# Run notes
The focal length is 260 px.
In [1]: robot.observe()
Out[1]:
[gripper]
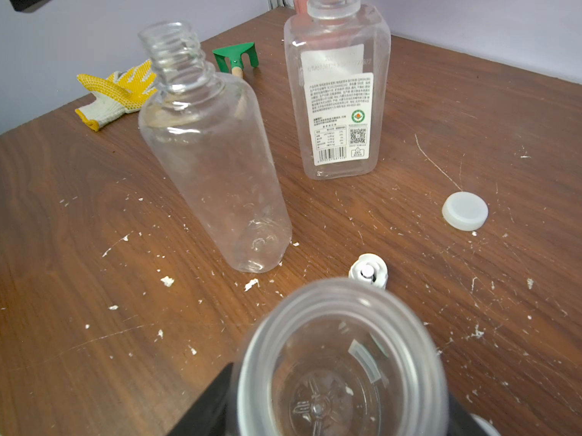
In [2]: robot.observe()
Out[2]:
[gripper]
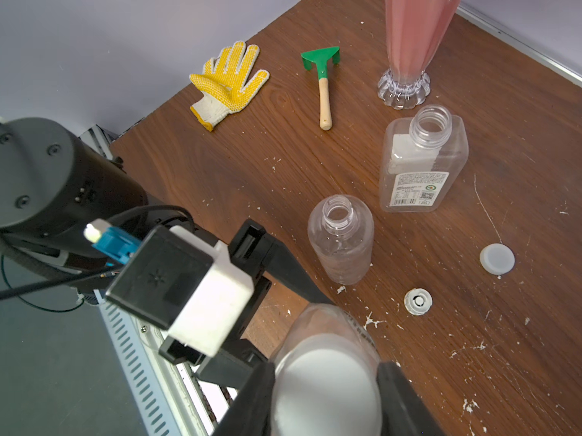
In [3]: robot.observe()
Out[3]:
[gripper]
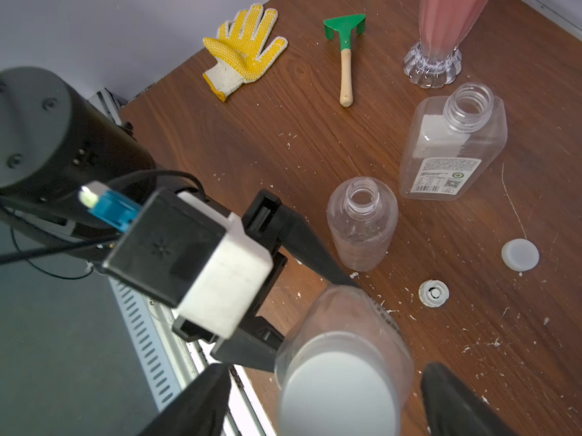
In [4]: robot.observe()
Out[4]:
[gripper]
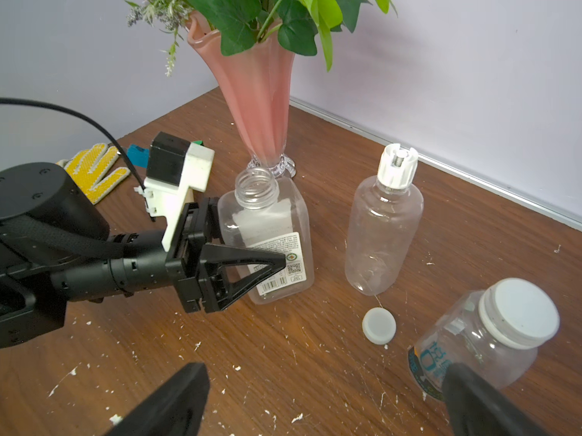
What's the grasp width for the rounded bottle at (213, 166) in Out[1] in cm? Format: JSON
{"answer_cm": 7.0}
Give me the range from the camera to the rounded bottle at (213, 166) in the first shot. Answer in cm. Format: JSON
{"answer_cm": 16.0}
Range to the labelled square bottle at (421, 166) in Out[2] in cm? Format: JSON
{"answer_cm": 29.8}
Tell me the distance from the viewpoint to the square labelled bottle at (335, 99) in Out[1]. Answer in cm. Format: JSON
{"answer_cm": 23.8}
